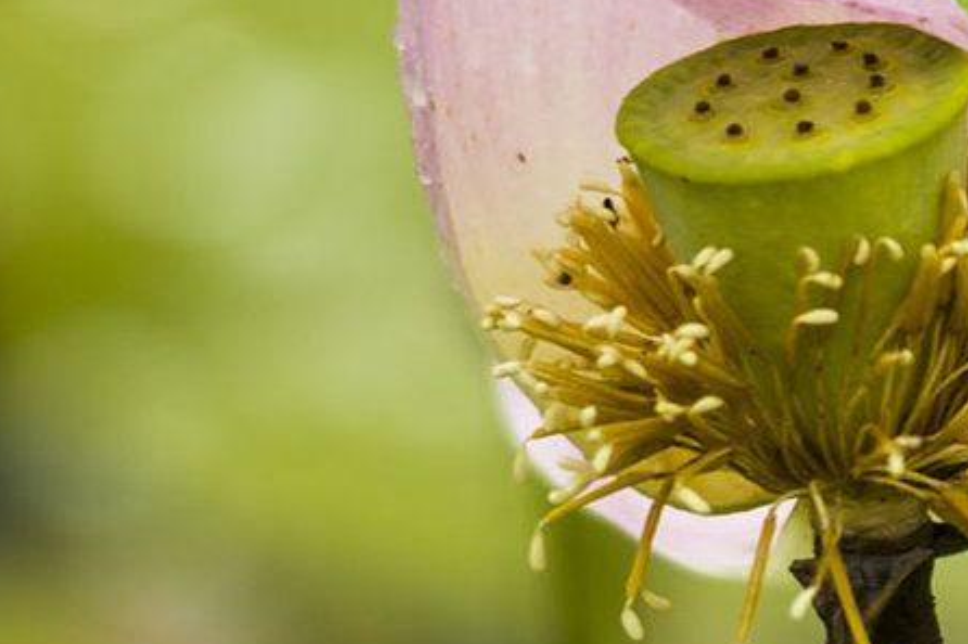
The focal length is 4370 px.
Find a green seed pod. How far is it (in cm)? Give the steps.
Location: (804, 159)
Opposite edges: (652, 200), (966, 113)
Apparent size = √((966 − 652)² + (200 − 113)²) = 326 px
Real size ≈ 2.9 cm
Distance from the camera = focal length × real size / apparent size = 4370 × 2.9 / 326 = 38.9 cm
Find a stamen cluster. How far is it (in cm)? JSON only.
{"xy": [838, 376], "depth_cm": 39.8}
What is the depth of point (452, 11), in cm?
40.4
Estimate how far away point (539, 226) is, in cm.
41.9
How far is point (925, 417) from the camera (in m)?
0.410
